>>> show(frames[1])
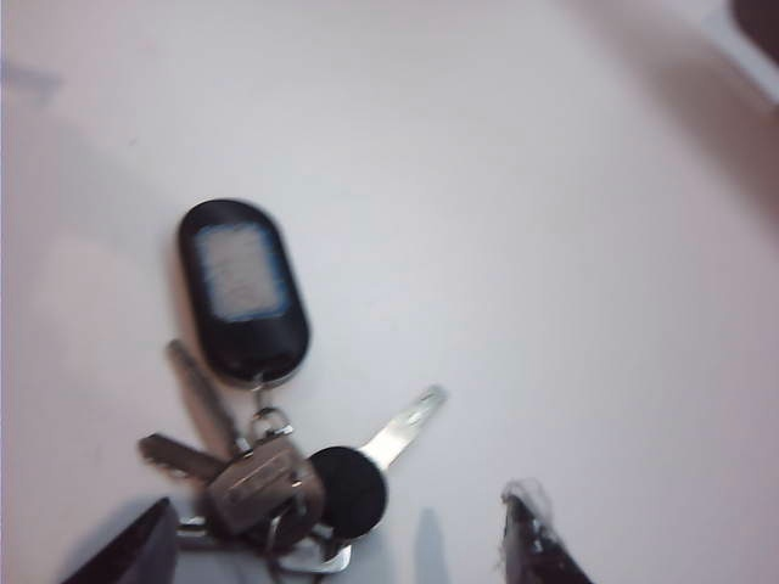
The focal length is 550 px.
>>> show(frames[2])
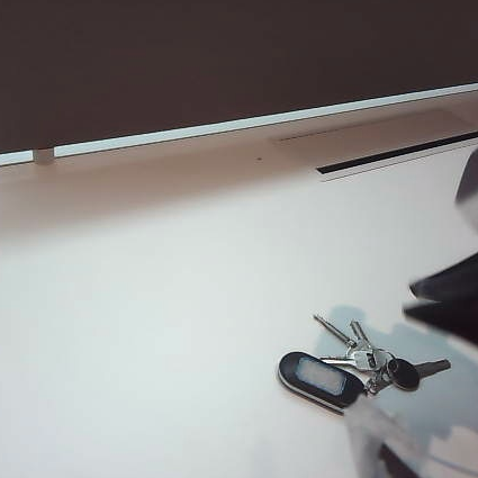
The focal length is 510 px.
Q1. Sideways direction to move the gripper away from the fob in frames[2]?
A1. left

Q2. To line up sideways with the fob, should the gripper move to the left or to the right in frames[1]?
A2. left

